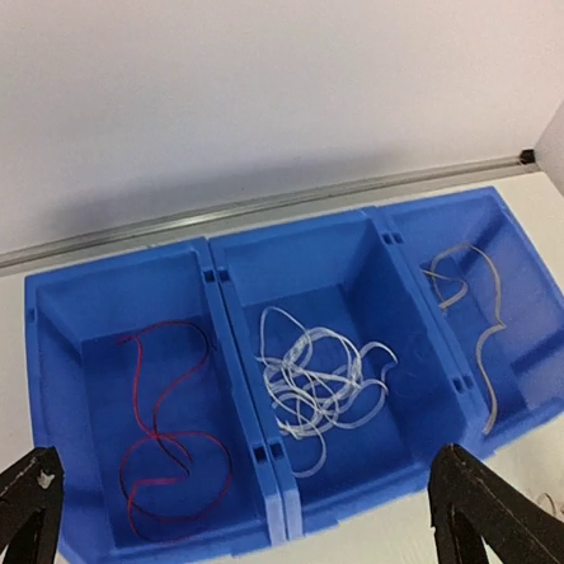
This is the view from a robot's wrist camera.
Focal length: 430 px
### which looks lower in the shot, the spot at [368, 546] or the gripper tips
the spot at [368, 546]

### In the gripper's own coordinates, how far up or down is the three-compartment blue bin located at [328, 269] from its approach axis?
down 4.4 inches

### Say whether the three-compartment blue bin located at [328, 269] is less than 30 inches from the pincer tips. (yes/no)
yes

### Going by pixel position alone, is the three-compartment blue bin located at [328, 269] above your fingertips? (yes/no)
yes

